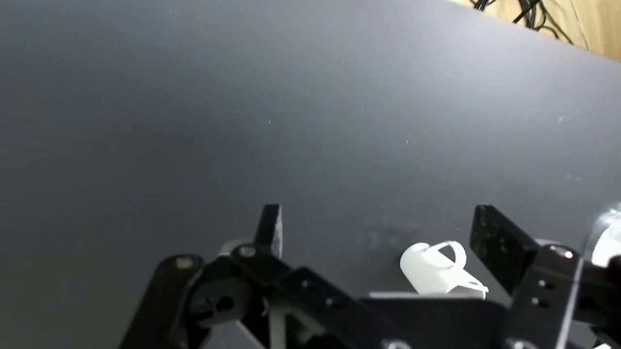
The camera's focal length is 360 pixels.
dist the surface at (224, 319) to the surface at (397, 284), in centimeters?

approximately 60.4 cm

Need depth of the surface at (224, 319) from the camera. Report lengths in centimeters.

approximately 11.5 cm

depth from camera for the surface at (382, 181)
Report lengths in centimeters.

approximately 58.5 cm

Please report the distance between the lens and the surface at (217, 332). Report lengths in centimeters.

approximately 59.1 cm

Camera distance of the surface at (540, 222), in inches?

approximately 28.3 in

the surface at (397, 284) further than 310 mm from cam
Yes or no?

yes

